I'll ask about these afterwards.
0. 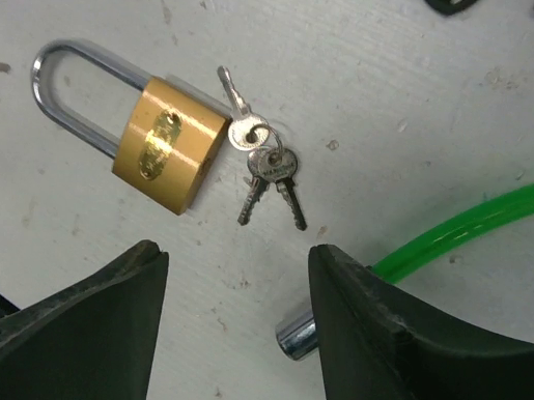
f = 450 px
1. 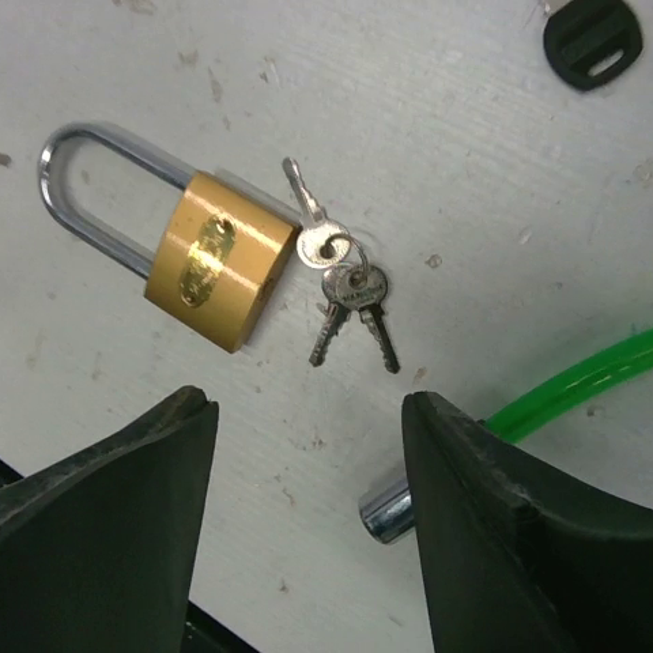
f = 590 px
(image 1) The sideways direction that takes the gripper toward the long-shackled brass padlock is left.
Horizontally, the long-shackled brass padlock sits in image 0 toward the left.
